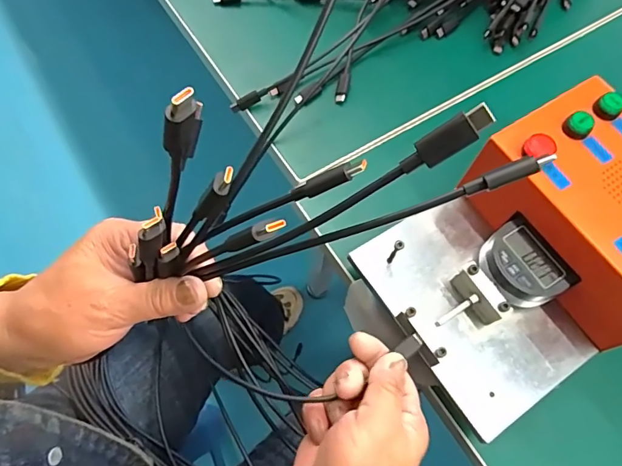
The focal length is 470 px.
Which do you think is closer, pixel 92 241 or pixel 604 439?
pixel 92 241

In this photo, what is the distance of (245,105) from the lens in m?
0.406

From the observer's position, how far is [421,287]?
330 millimetres

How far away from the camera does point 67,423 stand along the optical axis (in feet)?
0.770

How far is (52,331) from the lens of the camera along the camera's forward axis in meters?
0.227

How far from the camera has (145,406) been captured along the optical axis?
0.482 m

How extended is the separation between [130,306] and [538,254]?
0.254 m

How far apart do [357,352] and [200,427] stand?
0.610 meters

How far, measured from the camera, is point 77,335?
22.7 centimetres

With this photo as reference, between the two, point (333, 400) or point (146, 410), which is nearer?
point (333, 400)

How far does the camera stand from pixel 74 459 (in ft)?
0.773

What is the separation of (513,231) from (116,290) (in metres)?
0.250

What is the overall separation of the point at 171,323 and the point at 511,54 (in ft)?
1.521

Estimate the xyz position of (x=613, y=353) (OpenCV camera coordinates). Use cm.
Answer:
(23.4, 9.3, 36.2)

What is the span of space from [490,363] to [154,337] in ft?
1.221

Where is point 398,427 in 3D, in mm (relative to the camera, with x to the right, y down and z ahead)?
(47, 105, 252)

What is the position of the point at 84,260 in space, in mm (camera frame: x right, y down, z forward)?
(-114, 14, 236)

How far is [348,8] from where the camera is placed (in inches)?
18.29

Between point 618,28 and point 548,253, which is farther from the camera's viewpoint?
point 618,28

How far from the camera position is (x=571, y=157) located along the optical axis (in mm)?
300

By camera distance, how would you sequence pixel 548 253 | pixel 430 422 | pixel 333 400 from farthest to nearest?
1. pixel 430 422
2. pixel 548 253
3. pixel 333 400

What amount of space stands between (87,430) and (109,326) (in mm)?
66

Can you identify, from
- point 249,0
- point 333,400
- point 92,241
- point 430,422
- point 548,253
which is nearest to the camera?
point 92,241
